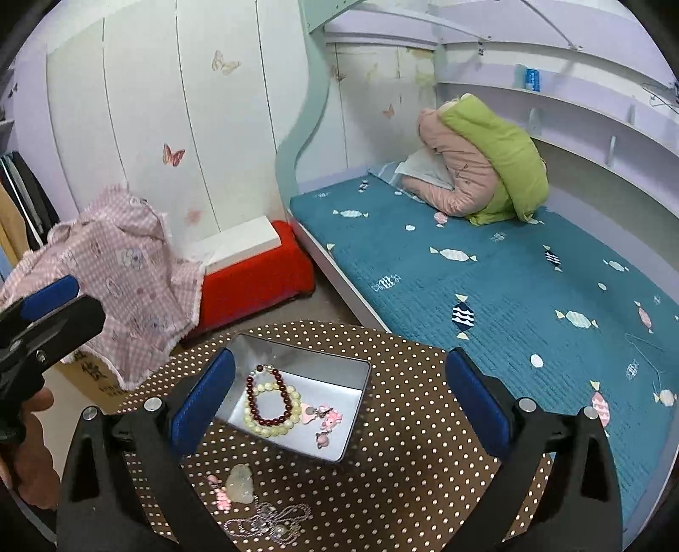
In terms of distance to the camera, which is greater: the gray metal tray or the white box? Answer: The white box
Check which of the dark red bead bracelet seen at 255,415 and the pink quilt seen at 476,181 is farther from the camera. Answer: The pink quilt
